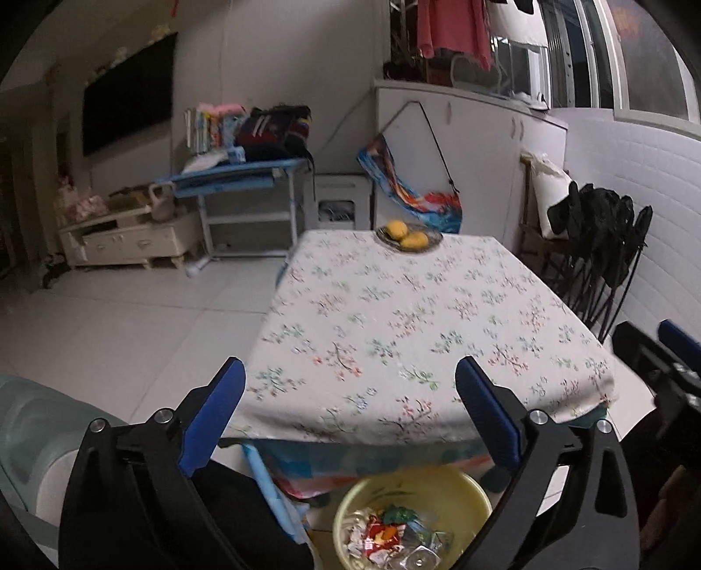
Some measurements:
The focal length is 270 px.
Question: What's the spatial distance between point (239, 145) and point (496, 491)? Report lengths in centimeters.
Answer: 153.0 cm

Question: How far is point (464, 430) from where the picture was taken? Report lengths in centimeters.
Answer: 22.6 cm

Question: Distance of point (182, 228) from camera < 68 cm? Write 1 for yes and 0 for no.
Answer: 0

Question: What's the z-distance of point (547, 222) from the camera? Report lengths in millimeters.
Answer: 1096 mm

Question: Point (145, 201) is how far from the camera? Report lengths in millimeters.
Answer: 1259 mm

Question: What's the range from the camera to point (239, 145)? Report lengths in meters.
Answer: 1.045 m

